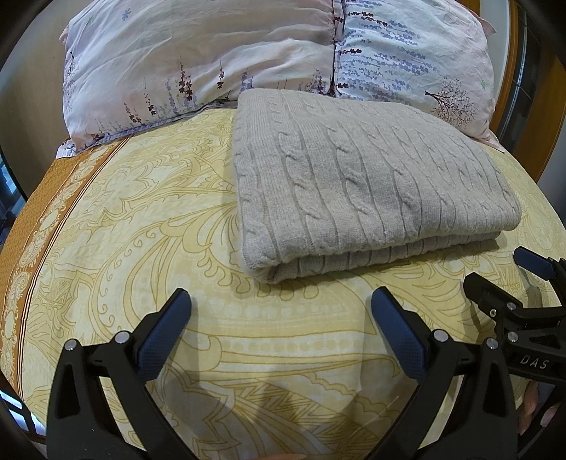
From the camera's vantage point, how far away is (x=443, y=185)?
0.11m

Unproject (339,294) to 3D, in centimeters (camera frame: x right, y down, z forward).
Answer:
(3.2, 3.4, 11.2)

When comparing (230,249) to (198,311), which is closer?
(198,311)

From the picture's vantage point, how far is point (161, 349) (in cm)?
7.1

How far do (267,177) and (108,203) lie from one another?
17.1 cm

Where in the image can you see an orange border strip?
(38, 212)

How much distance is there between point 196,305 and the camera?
0.11m

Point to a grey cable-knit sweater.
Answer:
(364, 180)

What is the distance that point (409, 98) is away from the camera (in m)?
0.26

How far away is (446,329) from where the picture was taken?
9.3cm

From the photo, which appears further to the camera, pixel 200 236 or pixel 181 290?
pixel 200 236

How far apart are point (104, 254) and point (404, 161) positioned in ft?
0.71

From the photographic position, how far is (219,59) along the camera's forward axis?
0.23m

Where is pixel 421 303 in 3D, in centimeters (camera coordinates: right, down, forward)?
(8.4, 4.3, 10.6)

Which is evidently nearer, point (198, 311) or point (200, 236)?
point (198, 311)

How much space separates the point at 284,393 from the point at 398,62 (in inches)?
16.34

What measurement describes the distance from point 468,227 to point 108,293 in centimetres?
23.7

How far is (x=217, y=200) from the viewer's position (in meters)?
0.16

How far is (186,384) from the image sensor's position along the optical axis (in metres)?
0.08

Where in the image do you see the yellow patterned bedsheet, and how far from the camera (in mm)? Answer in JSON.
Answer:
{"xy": [141, 219], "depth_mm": 146}
